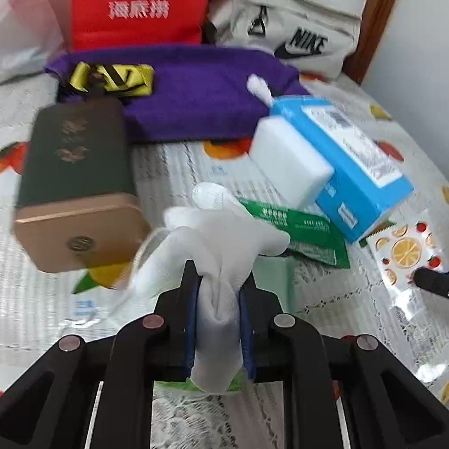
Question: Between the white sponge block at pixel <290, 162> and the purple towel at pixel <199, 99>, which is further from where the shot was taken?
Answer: the purple towel

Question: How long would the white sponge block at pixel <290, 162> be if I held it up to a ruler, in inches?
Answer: 3.4 in

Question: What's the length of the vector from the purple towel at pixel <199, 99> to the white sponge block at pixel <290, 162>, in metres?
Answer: 0.171 m

